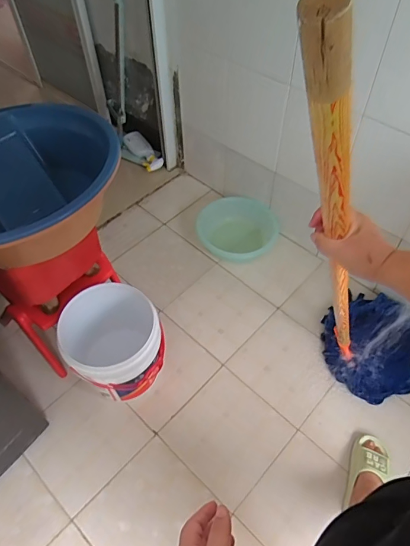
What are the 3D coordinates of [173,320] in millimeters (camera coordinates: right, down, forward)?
(-112, 169, 1445)

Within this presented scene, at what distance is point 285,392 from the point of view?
4.254 ft

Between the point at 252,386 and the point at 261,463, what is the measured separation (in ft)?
0.756

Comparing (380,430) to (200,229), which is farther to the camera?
(200,229)

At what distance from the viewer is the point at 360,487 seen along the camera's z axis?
41.72 inches

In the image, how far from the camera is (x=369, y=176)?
3.771 ft

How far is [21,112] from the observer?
104.2 centimetres

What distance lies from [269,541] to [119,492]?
425 mm

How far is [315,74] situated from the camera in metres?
0.250

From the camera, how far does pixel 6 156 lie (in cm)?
102.4

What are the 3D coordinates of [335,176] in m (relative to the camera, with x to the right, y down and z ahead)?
(0.115, -0.085, 0.354)

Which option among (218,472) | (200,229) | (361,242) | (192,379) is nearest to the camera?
(361,242)

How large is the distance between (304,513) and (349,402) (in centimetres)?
35.4

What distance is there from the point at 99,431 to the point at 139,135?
1435 mm

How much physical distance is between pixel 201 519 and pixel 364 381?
100.8cm

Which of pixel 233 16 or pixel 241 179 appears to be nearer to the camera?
pixel 233 16

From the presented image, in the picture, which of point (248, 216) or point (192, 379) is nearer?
point (192, 379)

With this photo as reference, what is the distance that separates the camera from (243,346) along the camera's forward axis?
4.554 feet

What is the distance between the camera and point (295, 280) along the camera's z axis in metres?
1.505

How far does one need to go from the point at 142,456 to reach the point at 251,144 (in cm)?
115.3

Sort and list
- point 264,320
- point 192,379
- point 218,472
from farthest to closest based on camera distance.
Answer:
point 264,320
point 192,379
point 218,472

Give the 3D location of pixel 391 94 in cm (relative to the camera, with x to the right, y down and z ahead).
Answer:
(56.0, -53.5, 120.5)

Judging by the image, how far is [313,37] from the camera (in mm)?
223
